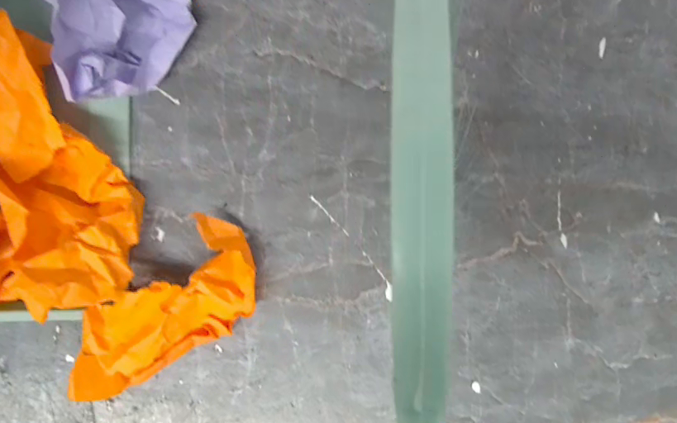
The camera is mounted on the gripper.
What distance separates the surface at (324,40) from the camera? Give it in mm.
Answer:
approx. 256mm
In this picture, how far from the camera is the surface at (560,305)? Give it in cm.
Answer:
approx. 25cm
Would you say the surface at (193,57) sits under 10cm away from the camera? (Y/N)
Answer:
N
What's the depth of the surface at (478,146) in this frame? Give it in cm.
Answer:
approx. 25cm
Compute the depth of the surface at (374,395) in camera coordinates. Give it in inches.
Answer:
approx. 10in
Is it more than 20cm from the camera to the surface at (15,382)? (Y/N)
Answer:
Y
